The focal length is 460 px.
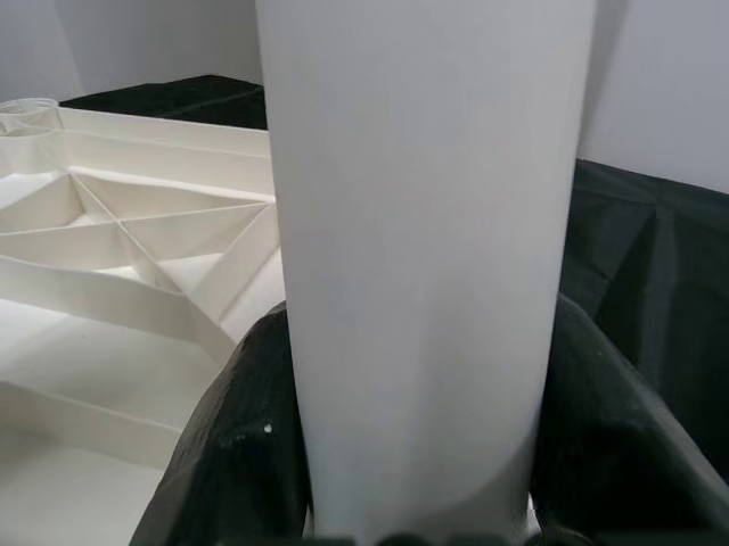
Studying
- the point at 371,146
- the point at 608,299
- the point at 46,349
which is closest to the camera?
the point at 371,146

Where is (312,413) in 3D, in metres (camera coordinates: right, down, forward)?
(-0.007, 0.020, 0.062)

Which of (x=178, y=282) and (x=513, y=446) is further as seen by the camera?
(x=178, y=282)

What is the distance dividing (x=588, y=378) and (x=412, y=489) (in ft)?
0.089

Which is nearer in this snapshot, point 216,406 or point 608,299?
point 216,406

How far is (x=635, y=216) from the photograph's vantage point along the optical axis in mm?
446

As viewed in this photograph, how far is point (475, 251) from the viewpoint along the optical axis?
5.4 centimetres

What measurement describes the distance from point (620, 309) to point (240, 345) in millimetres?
314

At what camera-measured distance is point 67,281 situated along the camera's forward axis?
249mm

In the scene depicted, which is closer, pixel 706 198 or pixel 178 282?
pixel 178 282

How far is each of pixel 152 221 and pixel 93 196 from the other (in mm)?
80

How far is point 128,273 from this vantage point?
0.936 feet

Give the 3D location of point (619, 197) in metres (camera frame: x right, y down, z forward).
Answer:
(0.251, -0.066, 0.447)

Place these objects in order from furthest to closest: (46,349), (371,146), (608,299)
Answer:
(608,299)
(46,349)
(371,146)

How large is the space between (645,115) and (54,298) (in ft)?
1.585

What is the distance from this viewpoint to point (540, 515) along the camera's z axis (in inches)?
2.50

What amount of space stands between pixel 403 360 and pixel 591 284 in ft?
1.074

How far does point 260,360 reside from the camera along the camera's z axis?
6.6cm

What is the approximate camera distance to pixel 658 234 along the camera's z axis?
16.52 inches

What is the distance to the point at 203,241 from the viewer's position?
0.305 metres

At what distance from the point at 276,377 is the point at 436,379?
23 mm

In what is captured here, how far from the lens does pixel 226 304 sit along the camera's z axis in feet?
0.882

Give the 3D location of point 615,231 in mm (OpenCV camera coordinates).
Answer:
(230, -30, 416)
